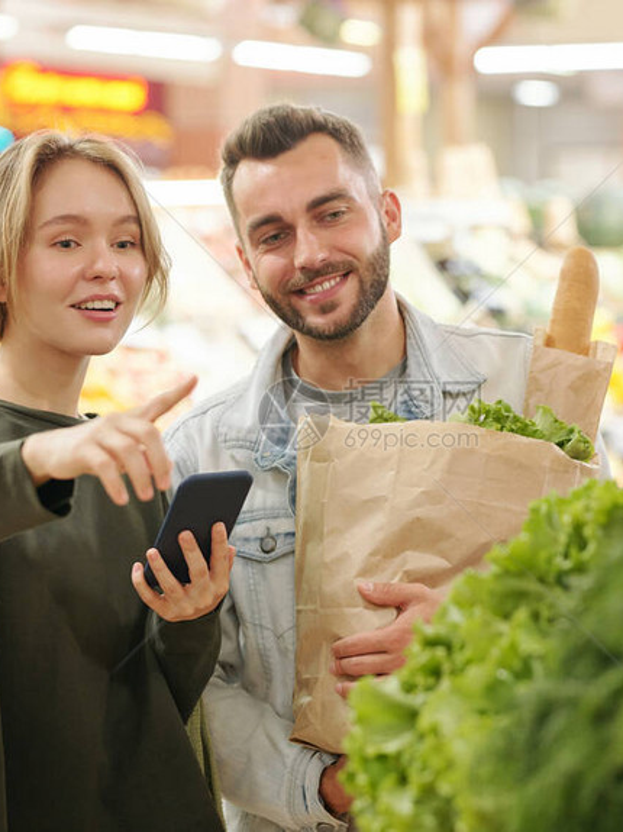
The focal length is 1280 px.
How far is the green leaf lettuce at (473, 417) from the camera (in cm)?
161.4
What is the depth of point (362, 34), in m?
11.906
